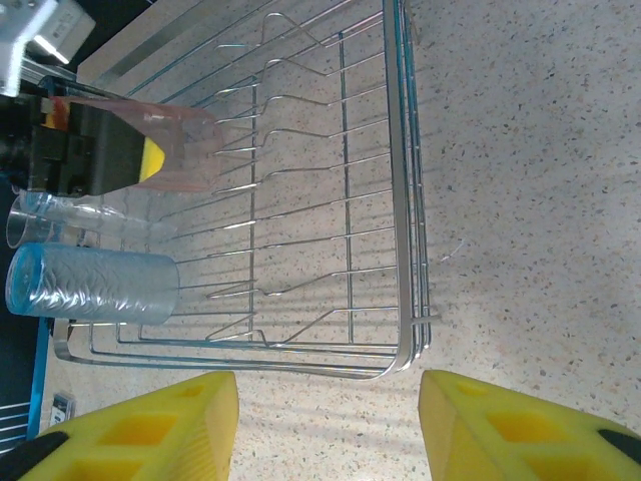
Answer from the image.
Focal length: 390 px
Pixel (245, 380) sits 0.40 metres from the camera.
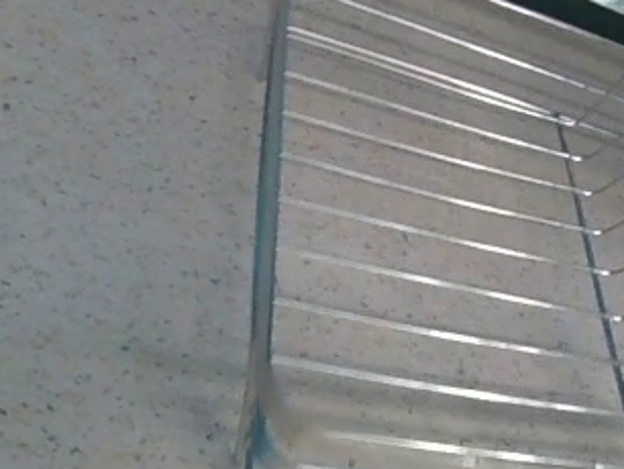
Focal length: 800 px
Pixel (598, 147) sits 0.57 metres from the camera.
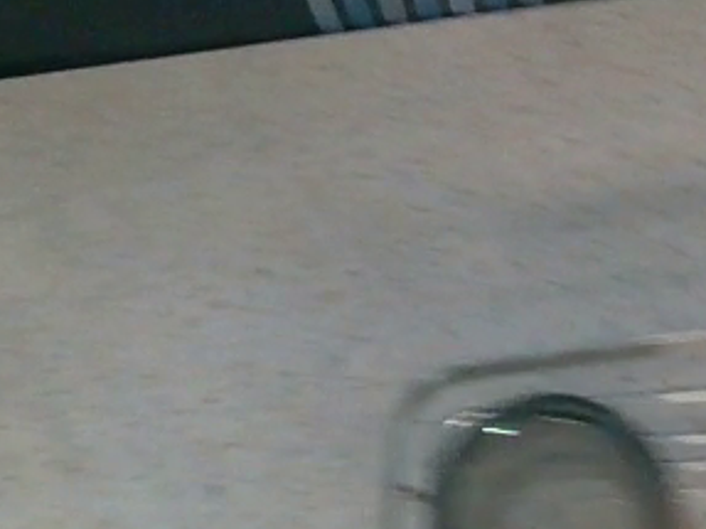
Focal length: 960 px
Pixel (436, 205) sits 0.46 metres from the camera.
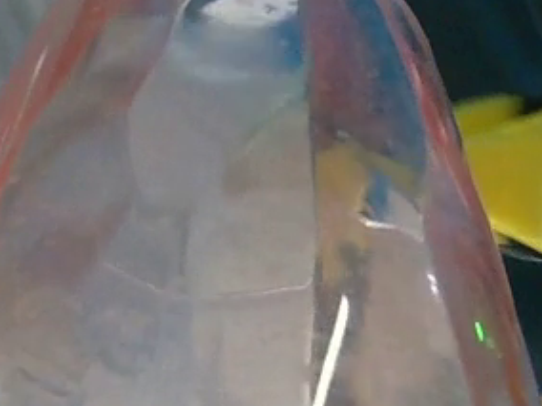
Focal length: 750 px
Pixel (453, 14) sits 0.76 metres from the camera.
